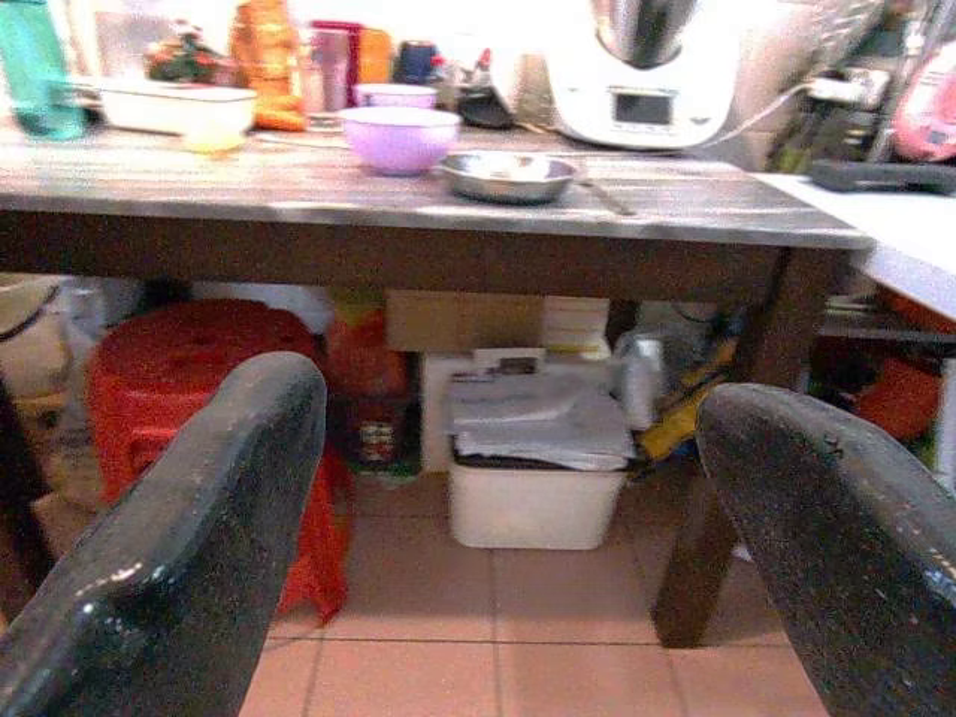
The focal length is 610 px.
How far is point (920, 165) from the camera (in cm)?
81.4
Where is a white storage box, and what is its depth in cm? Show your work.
Location: (510, 496)
Edge pixels: (451, 504), (612, 512)
Apparent size = √((612 - 451)² + (512 - 504)²) = 161 px
Physical size ≈ 28.3 cm
Depth = focal length · physical size / apparent size = 610 · 28.3 / 161 = 107.2 cm
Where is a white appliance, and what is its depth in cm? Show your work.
Location: (668, 105)
Edge pixels: (548, 74), (735, 74)
Apparent size = 735 - 548 = 187 px
Physical size ≈ 28.6 cm
Depth = focal length · physical size / apparent size = 610 · 28.6 / 187 = 93.3 cm
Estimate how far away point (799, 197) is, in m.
0.767
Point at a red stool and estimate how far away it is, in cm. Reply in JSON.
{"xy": [135, 414], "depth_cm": 75.0}
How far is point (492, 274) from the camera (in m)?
0.624
